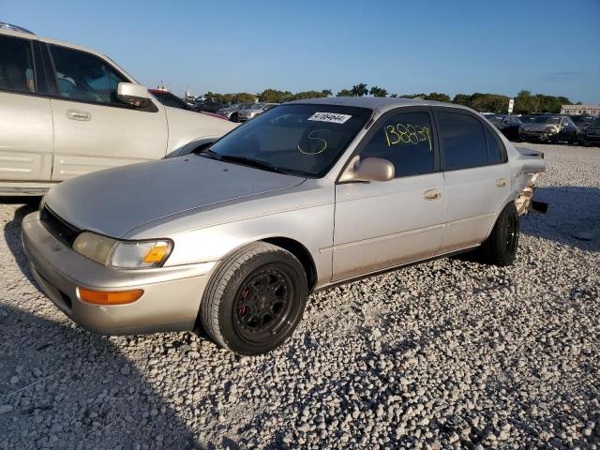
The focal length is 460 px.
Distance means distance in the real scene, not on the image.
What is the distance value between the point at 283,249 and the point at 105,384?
1.15 meters

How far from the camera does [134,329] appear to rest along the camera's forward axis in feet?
7.61

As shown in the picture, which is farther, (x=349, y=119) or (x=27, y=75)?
(x=27, y=75)

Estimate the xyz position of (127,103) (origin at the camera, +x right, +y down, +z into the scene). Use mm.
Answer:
(-1811, -1271, 4855)

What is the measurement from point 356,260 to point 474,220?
1.41 meters

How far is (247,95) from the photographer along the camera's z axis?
66625 mm

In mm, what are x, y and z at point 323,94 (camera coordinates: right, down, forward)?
(2386, -13052, 46281)

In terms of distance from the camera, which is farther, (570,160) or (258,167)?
(570,160)

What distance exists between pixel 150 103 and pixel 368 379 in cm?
379

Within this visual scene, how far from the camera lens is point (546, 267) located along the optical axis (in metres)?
4.54

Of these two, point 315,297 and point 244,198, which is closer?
point 244,198

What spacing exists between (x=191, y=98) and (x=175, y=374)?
165ft

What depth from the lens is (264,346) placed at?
2686 mm

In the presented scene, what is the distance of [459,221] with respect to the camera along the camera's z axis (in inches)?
149

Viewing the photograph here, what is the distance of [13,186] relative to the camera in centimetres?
417

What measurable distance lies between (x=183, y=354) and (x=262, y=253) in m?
0.75

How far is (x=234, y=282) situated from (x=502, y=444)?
1.49 m

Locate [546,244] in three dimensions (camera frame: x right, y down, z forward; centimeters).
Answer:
(283, 22, 532)

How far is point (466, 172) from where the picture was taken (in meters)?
3.82

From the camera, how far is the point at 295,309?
281 cm

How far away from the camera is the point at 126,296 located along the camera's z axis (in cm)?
222

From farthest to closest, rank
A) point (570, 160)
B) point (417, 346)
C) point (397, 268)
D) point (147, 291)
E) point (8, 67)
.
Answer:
point (570, 160) → point (8, 67) → point (397, 268) → point (417, 346) → point (147, 291)

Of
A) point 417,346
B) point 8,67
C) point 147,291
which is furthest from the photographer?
point 8,67
